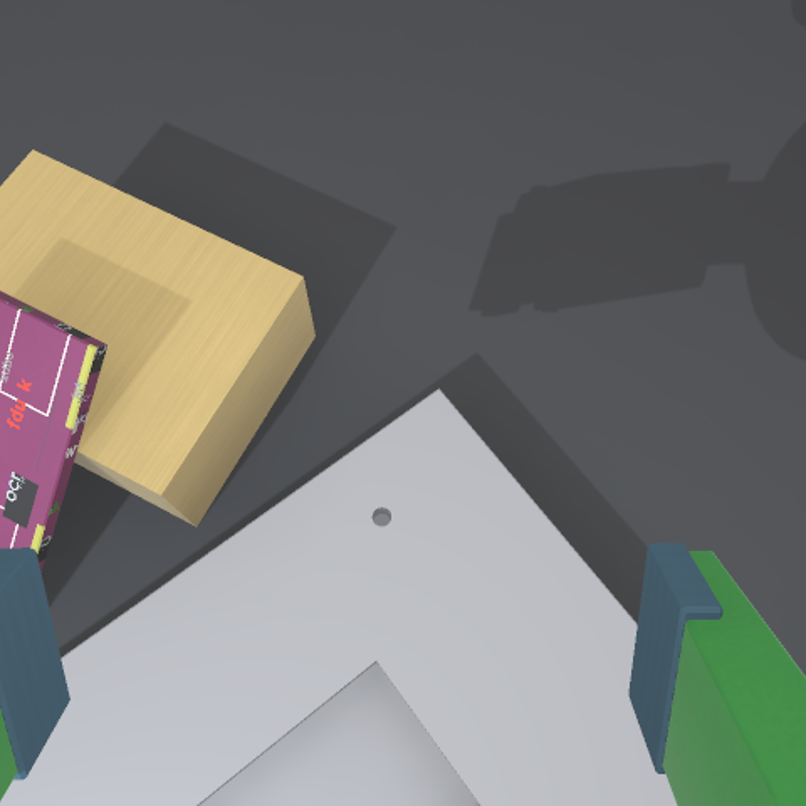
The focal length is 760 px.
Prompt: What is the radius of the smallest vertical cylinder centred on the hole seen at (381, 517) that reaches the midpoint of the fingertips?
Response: 3.9 cm.

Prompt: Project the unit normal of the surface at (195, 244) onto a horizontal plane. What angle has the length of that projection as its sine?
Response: 0 deg.

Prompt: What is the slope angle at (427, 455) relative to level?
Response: 0 deg.

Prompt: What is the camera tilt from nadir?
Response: 21 deg.

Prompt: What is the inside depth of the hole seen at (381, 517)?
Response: 0.8 cm.

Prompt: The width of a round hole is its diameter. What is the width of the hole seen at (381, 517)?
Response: 0.6 cm.

